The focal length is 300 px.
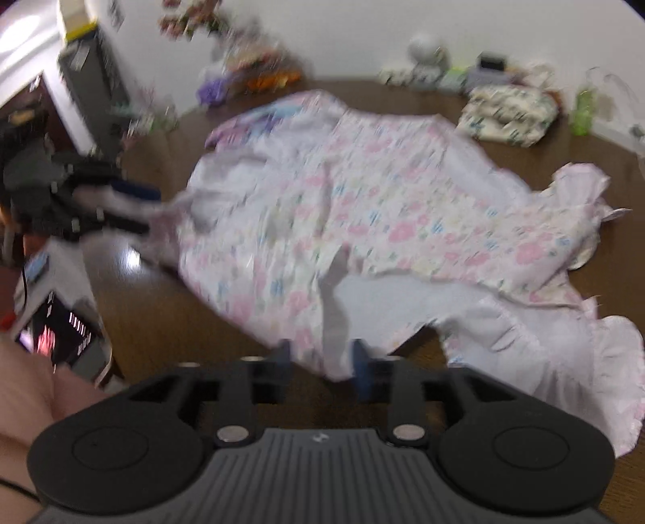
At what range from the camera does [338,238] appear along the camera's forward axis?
26.1 centimetres

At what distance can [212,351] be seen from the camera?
21.5 centimetres

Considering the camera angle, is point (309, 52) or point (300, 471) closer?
point (300, 471)

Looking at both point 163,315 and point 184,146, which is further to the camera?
point 184,146

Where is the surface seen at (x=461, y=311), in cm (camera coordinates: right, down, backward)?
(9.4, 2.6, -18.8)

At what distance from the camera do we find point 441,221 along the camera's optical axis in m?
0.247

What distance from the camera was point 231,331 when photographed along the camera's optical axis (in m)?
0.225

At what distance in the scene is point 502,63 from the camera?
402mm

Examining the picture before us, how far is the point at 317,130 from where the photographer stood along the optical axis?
0.414m

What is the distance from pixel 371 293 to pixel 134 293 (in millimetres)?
248

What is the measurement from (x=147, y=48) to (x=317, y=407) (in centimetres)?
240.8

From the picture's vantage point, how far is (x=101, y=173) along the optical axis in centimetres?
22.1

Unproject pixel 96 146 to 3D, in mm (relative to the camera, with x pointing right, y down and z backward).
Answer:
(-2355, -1314, -2280)

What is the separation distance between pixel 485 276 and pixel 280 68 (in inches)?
34.58

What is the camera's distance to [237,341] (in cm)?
21.7

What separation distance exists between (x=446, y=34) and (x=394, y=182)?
0.508 meters

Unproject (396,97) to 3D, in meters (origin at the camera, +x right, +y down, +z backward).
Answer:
(0.153, -0.359, -0.531)

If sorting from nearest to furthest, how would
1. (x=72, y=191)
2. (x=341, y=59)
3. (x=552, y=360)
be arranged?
(x=552, y=360) < (x=72, y=191) < (x=341, y=59)

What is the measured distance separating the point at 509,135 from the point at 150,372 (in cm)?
50.7

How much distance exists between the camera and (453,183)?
0.283 metres

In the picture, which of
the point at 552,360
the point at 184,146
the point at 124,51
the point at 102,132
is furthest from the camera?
the point at 102,132

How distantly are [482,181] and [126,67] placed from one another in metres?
3.095
